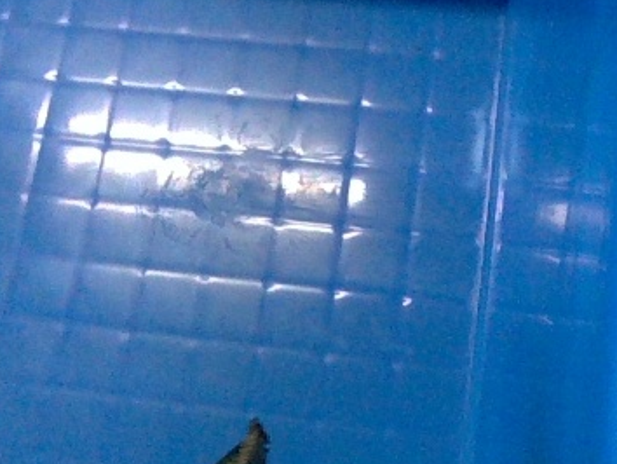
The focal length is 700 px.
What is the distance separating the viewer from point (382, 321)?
214mm

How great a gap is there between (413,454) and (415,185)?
84mm

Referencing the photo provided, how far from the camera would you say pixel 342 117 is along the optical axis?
236 millimetres

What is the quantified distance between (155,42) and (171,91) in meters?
0.019

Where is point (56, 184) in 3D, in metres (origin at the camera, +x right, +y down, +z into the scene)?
(-0.081, -0.015, 0.244)

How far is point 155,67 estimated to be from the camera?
252 millimetres

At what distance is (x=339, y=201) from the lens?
0.226 m

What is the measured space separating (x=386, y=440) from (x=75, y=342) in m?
0.101

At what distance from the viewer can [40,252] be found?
23.9cm

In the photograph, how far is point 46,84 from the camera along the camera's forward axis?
0.256 metres

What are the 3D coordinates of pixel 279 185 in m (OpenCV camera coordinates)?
(-0.009, -0.014, 0.231)

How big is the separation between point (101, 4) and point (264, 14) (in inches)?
2.25

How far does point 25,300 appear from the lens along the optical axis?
235mm

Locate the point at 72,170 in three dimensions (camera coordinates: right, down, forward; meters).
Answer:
(-0.076, -0.019, 0.245)

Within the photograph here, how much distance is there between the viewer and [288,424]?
0.680ft

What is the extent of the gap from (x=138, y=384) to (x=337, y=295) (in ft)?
0.220

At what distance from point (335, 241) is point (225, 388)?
0.184 ft

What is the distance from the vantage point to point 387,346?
0.214 metres
